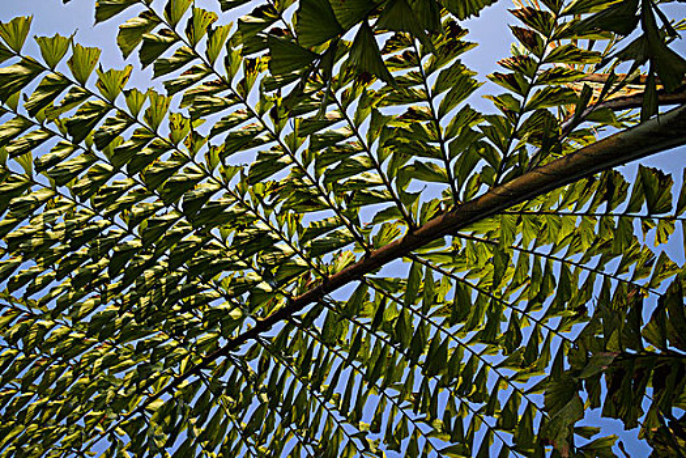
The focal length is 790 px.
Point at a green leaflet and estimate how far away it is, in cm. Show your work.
Location: (369, 54)
Edge pixels: (357, 32), (386, 81)
Apparent size = sqrt((386 - 357)**2 + (81 - 32)**2) = 57 px
Real size ~ 18.0 cm
Depth = focal length * real size / apparent size = 790 * 18.0 / 57 = 249.5 cm
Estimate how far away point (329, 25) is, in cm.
246.6
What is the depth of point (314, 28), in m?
2.498
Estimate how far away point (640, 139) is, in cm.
308.0
